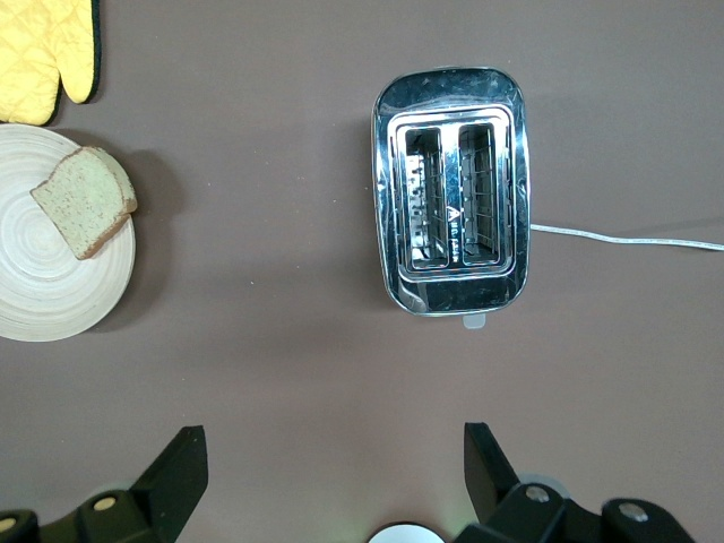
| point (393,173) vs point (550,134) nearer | point (393,173) |
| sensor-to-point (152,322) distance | 27 in |
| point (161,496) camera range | 5 in |
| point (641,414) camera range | 26 in |
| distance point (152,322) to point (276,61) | 17 in |
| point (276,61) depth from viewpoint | 23 in |
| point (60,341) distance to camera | 27 in |
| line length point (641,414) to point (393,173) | 22 in |
